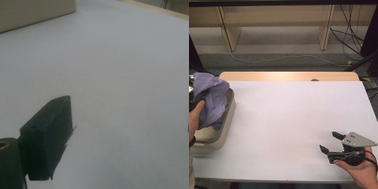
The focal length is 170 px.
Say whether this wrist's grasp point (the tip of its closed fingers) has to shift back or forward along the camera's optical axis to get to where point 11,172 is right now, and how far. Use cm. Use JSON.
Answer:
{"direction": "back", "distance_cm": 5.8}

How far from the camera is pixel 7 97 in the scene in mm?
248

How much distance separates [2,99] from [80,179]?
156 mm

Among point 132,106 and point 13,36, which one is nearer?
point 132,106

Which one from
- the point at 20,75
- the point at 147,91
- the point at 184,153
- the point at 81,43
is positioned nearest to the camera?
the point at 184,153

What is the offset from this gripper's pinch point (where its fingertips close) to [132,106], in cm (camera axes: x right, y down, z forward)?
(2.7, 0.9, 10.6)

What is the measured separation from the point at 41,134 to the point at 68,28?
37.6 cm

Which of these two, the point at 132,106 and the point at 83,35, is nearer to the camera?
the point at 132,106

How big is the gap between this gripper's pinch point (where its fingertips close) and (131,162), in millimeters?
82

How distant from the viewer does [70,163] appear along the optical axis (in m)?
0.17

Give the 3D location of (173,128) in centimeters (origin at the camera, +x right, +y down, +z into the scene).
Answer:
(9.1, 3.9, 18.7)

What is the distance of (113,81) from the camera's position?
0.26m

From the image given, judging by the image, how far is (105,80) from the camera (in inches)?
10.18

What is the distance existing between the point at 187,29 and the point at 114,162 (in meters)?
0.35

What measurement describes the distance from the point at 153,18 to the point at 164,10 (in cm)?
13.4

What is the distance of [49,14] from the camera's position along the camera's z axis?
17.57 inches

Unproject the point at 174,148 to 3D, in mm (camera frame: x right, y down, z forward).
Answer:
(83, 56, 169)

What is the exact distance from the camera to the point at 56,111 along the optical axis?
0.08 m

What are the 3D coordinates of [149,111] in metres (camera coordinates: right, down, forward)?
(0.069, 0.021, 0.208)

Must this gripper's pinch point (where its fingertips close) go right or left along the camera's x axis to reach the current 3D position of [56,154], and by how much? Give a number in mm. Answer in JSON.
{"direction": "left", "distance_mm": 39}

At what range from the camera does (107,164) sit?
0.17 m

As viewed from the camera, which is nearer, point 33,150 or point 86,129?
point 33,150

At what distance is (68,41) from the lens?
1.176ft

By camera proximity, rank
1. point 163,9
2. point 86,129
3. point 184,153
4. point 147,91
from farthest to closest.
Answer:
point 163,9 > point 147,91 > point 86,129 > point 184,153

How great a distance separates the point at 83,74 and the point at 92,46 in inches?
3.61

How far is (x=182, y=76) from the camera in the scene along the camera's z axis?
250 mm
